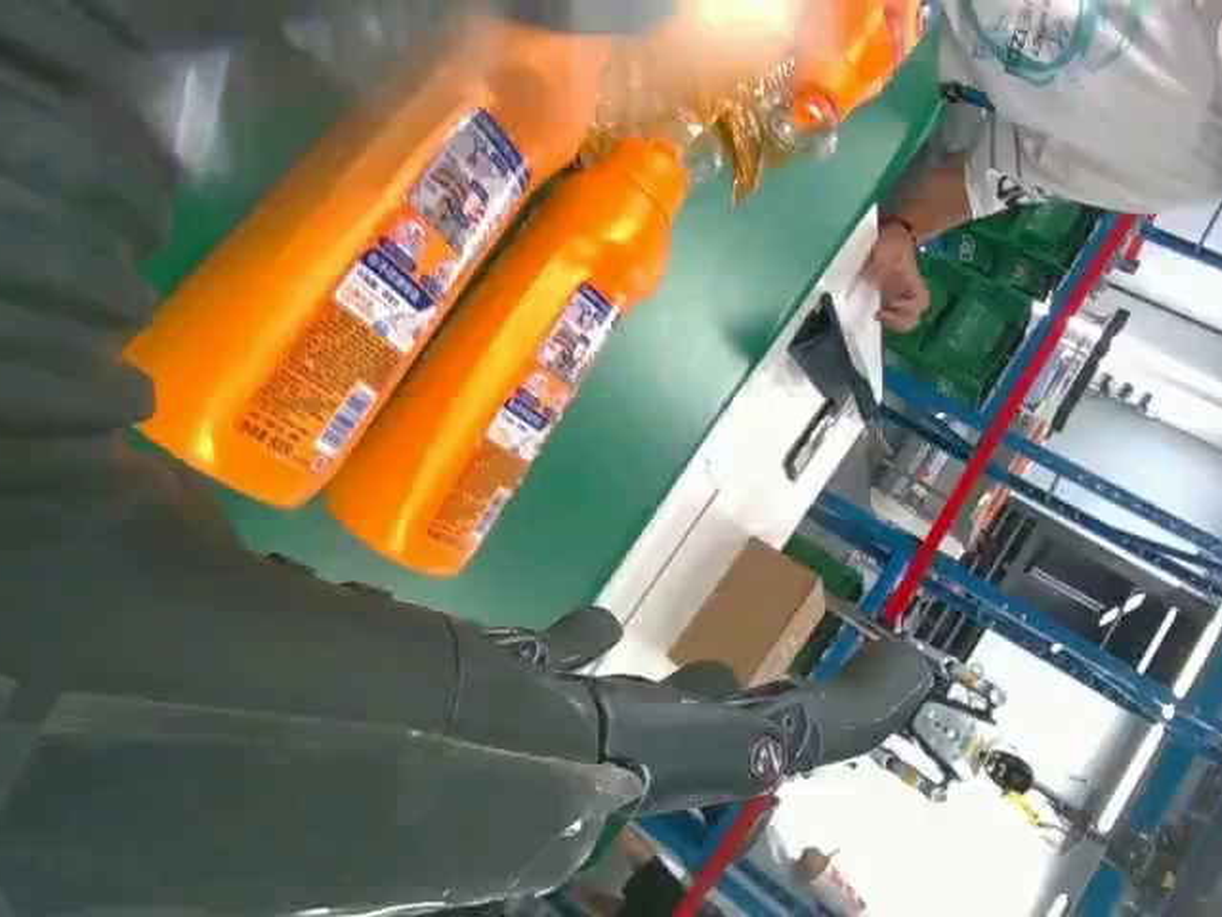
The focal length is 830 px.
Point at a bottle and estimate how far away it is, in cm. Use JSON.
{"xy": [428, 482], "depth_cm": 41.3}
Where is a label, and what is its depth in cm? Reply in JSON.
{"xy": [344, 363], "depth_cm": 32.0}
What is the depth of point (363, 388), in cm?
33.1
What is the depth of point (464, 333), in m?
0.420
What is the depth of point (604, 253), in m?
0.438
